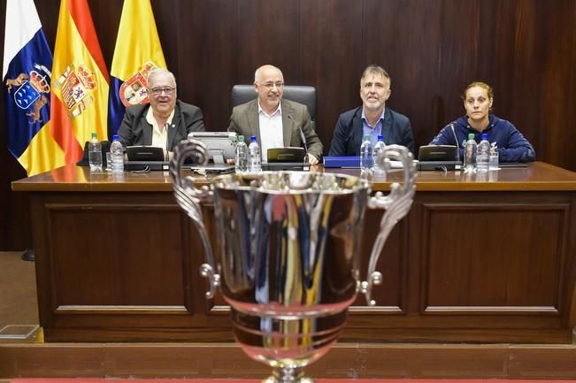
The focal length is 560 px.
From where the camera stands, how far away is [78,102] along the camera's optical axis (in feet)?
12.6

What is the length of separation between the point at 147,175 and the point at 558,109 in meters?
3.03

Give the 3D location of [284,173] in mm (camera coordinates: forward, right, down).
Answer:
(700, -4, -22)

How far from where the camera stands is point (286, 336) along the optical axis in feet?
1.91

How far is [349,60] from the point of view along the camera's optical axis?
4117 mm

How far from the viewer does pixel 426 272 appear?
7.82 ft

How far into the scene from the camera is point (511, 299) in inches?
94.0

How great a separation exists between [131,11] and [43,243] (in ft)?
6.90

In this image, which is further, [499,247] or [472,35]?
[472,35]

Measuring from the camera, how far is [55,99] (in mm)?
3826

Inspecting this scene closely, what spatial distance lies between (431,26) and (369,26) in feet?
1.46

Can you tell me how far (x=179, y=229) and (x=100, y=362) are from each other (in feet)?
2.05

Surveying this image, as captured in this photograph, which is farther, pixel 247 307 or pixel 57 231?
pixel 57 231

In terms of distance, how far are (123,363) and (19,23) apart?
2756 millimetres

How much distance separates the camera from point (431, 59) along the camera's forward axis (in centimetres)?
410

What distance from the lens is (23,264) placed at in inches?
155

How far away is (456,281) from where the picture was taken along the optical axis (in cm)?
238

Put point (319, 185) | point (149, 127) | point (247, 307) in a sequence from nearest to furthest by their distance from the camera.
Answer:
point (247, 307) < point (319, 185) < point (149, 127)

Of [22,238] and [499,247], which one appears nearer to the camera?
[499,247]

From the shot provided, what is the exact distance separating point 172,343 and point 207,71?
7.67 feet

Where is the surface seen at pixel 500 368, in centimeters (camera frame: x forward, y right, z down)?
(210, 80, 66)

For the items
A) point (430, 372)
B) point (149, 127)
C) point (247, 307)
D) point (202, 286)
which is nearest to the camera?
point (247, 307)

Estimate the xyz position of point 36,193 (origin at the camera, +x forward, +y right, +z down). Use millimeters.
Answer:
(2357, -1055, 7)
